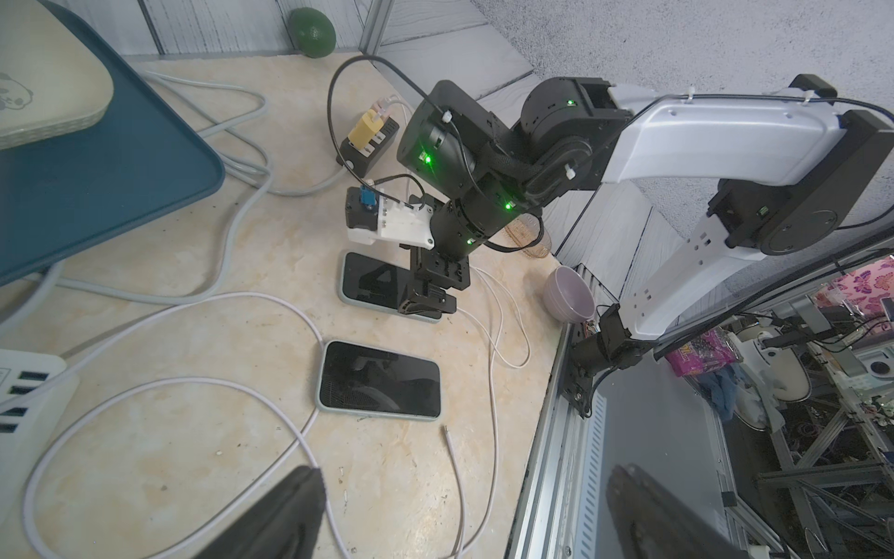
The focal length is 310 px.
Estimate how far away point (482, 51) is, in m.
0.660
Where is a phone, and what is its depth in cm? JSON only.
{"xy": [374, 381], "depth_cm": 35.4}
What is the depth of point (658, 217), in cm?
92.0
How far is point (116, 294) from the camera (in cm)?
26.4
